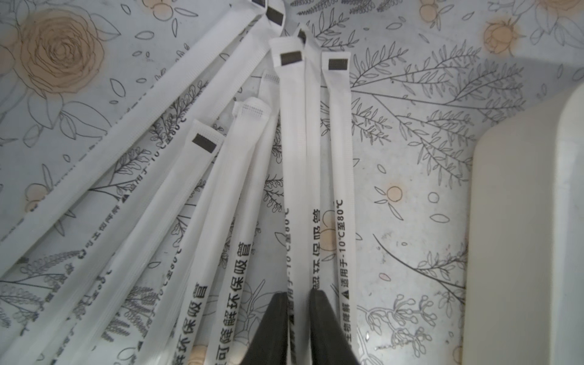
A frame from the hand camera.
As shown by the wrist cam, the gripper reaches the straws at 342,177 in aim by moving up.
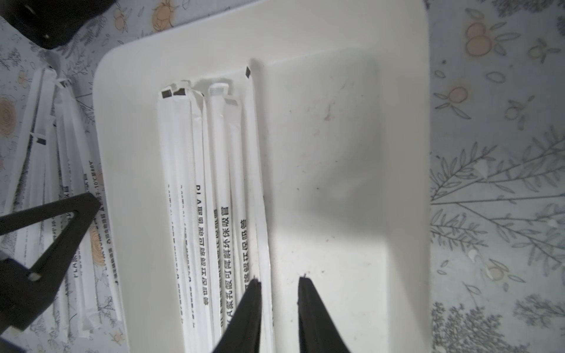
As shown by the wrist cam, the gripper reaches the boxed straws at 214,183 in aim by moving up.
